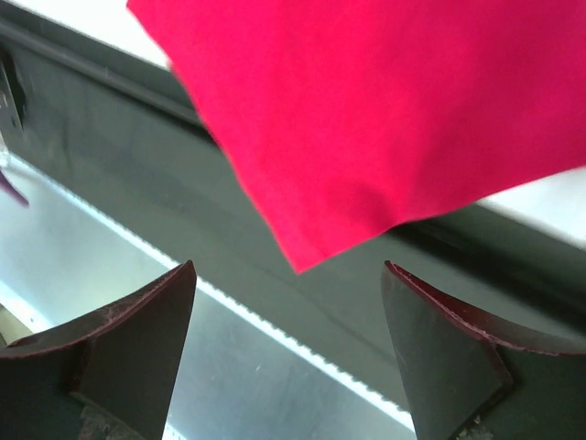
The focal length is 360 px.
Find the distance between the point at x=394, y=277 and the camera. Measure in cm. 13.0 centimeters
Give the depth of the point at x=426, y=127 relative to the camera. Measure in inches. 5.4 inches
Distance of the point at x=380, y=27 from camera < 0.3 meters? yes
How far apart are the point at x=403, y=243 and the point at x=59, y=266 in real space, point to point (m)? 0.426 meters
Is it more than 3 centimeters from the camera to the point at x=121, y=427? yes
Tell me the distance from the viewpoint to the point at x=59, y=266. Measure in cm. 42.9 centimeters
